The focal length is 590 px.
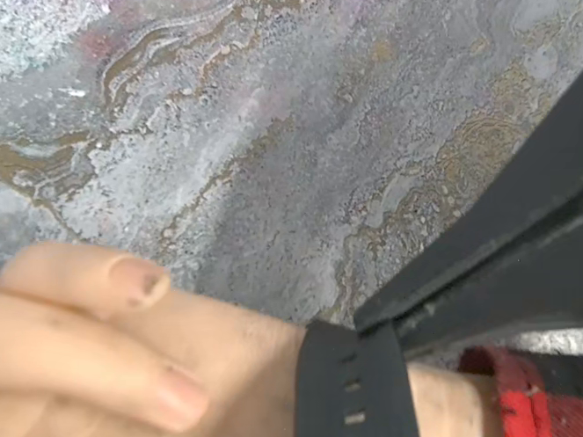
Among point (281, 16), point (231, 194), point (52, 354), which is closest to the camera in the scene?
point (52, 354)

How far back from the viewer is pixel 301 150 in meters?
0.201

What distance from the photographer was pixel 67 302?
128 millimetres

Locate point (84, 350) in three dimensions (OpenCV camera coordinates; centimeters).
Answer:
(-3.8, 2.3, 11.7)

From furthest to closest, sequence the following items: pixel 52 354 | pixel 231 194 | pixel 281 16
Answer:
1. pixel 281 16
2. pixel 231 194
3. pixel 52 354

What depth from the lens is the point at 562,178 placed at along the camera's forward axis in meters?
0.106

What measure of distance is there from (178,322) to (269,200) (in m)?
0.074

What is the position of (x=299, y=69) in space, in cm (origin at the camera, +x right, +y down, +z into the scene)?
(0.4, -4.9, 21.0)

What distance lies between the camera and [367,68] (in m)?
0.213

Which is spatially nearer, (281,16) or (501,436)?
(501,436)

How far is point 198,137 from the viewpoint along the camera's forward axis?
200 mm

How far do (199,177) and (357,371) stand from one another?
103 millimetres

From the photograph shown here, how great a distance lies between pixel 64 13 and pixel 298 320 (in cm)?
12.3

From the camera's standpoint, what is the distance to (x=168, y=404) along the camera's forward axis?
11.5cm

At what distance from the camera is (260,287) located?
0.614ft

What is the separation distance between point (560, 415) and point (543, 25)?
0.518ft

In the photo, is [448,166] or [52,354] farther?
[448,166]

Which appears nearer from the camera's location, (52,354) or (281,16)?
(52,354)

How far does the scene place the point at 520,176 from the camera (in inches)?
4.41

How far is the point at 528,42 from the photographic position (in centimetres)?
22.2

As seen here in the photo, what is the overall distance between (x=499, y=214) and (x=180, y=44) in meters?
0.136

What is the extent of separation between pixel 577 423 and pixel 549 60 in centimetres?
14.6

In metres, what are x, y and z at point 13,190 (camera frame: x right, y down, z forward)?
(-0.082, -0.008, 0.190)
